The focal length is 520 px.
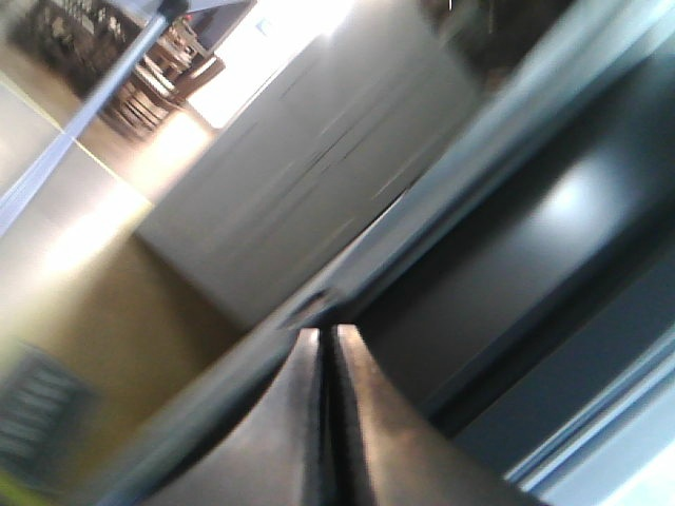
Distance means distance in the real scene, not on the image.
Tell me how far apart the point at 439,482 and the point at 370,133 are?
6.931 feet

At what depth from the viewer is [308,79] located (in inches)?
81.91

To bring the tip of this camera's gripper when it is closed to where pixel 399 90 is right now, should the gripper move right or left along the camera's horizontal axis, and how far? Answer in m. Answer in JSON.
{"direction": "right", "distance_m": 0.302}

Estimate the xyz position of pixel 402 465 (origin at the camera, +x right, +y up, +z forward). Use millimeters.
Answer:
(10, -29, 66)

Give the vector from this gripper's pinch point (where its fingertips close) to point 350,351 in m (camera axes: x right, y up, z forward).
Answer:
(0.005, 0.006, -0.014)

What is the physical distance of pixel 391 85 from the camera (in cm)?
205.6

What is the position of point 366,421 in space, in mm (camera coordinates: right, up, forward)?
(7, -29, 78)

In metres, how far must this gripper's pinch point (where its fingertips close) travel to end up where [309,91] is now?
2.066

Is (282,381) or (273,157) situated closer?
(282,381)

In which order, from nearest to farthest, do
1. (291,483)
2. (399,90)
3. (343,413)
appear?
(291,483) < (343,413) < (399,90)

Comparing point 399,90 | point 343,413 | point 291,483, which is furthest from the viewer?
point 399,90

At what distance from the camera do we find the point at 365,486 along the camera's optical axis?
63 mm

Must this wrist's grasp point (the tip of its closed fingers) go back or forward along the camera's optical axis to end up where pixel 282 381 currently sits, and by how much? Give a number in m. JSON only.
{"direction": "back", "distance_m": 0.030}

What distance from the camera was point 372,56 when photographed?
6.642 feet

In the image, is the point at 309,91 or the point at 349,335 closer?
the point at 349,335

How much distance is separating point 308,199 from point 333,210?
0.117 metres

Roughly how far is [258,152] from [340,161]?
1.138ft

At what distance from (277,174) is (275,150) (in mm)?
102

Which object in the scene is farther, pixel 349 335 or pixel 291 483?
pixel 349 335

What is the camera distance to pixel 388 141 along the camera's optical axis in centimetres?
213.9

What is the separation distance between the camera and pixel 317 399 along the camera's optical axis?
0.088 metres

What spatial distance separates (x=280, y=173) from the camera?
218.6cm

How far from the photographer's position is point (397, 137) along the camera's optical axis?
2133mm

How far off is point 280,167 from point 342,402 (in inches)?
83.65

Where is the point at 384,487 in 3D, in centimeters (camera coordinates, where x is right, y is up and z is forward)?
(0.7, -3.0, 6.0)

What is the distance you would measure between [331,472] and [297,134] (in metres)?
2.093

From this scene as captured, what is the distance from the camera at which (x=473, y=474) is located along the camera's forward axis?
0.063m
